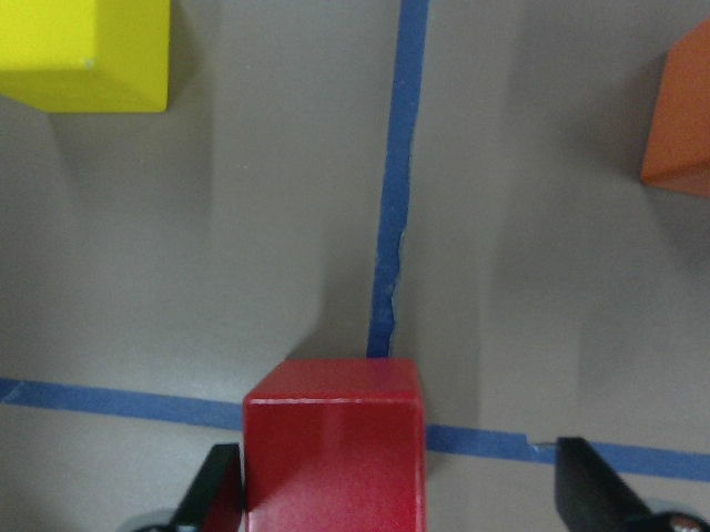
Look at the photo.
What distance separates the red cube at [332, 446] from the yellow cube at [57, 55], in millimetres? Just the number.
131
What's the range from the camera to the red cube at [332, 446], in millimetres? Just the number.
138
